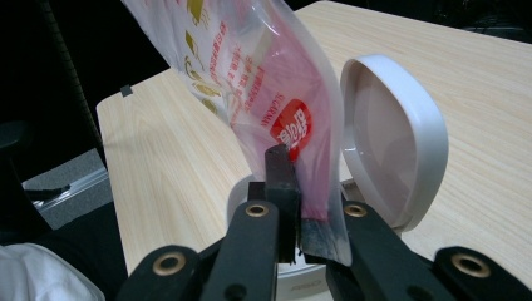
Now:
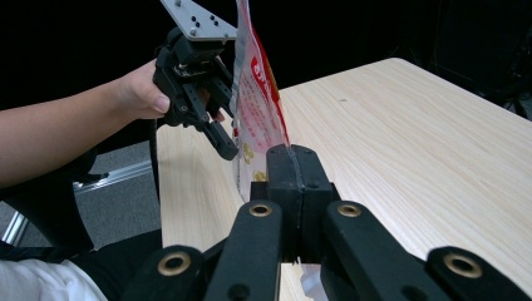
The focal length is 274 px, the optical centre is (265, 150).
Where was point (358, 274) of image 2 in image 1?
on the gripper
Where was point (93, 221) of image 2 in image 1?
hidden
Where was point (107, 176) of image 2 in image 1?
[69, 188]
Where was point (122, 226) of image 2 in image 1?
hidden
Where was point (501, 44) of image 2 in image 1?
out of view
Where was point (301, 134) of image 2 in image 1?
hidden
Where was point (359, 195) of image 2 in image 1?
hidden
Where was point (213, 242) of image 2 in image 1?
[165, 180]
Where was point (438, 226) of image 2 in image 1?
hidden
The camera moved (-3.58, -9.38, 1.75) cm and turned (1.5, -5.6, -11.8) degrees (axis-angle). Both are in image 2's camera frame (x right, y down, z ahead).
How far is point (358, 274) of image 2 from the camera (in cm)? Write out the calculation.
Same point in image 1: it moves with the camera, so can't triangulate
Depth by eye ≈ 5.6 cm
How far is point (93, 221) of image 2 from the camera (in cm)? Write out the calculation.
Same point in image 1: hidden, so can't triangulate
Depth by eye ≈ 117.6 cm
